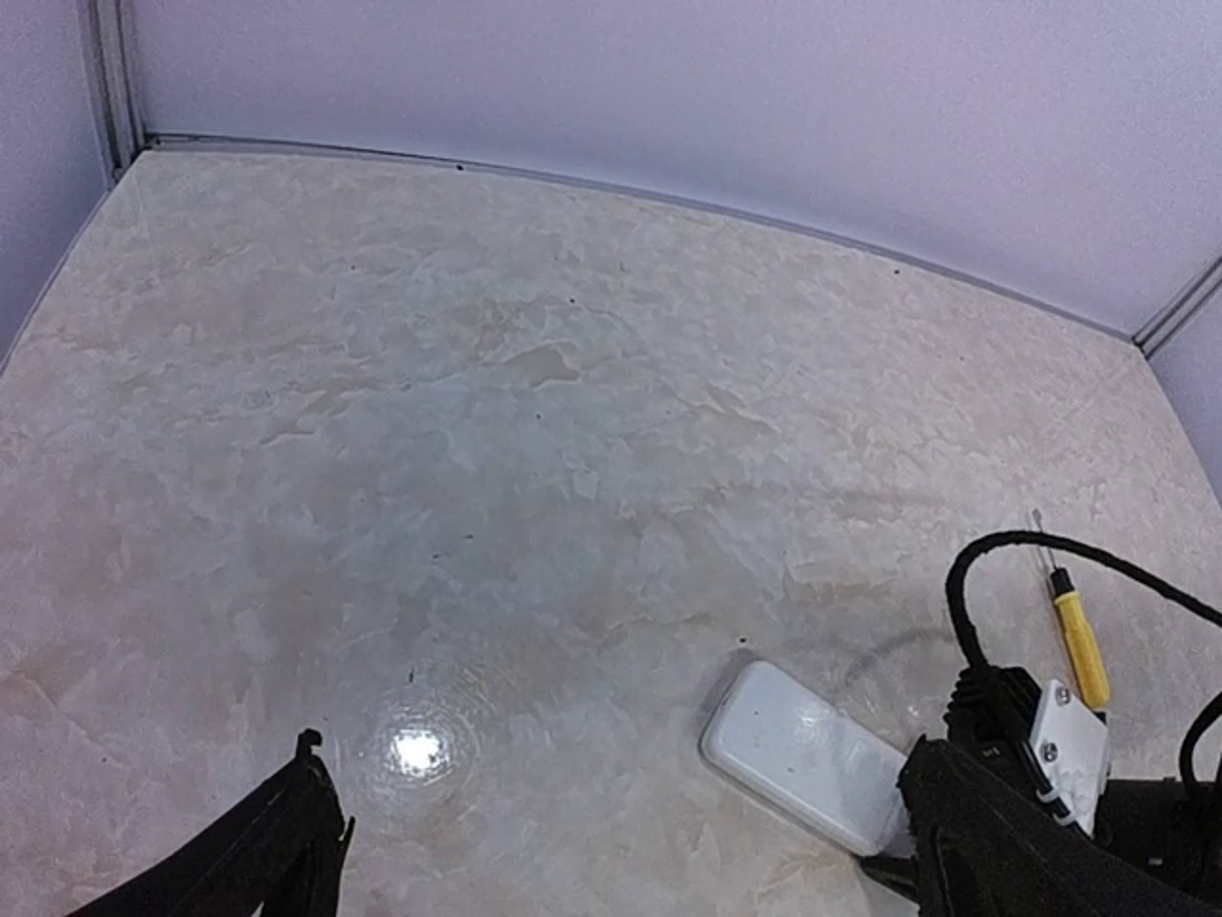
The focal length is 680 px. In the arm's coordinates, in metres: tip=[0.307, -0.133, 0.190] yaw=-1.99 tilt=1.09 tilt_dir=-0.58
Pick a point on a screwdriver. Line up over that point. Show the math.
Screwdriver: at (1066, 600)
Where the gripper would land: (491, 843)
Offset right in the picture ≈ 0.368 m
Offset up in the picture ≈ 0.123 m
Picture right, in the arm's axes = (cos(yaw), sin(yaw)) = (cos(-1.99), sin(-1.99)) = (-0.407, -0.913)
Picture up, in the arm's axes = (-sin(yaw), cos(yaw)) = (0.913, -0.407)
Move = offset right × picture right + offset up × picture up = 0.368 × (-0.407, -0.913) + 0.123 × (0.913, -0.407) = (-0.037, -0.386) m
Target = tip + move = (0.307, -0.133) + (-0.037, -0.386) = (0.270, -0.519) m
Distance to move = √((-0.037)² + (-0.386)²) = 0.388 m
Lined up to begin with (within 0.02 m)? 0.388 ≥ 0.02, so no
